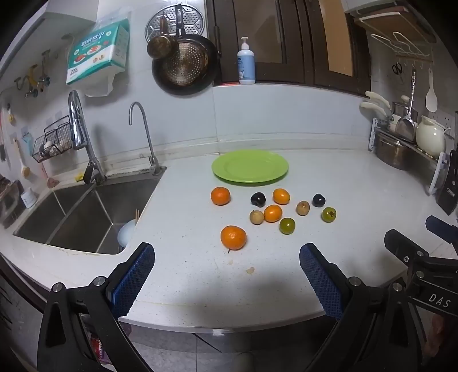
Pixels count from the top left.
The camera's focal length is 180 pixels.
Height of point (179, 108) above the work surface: 7 inches
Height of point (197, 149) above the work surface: 1 inch
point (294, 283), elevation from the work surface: 0 inches
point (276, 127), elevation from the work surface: 3 inches
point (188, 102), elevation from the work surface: 8 inches
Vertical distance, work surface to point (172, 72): 12 inches
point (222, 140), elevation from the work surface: 2 inches
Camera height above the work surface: 9 inches
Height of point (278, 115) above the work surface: 5 inches
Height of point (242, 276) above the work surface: 0 inches
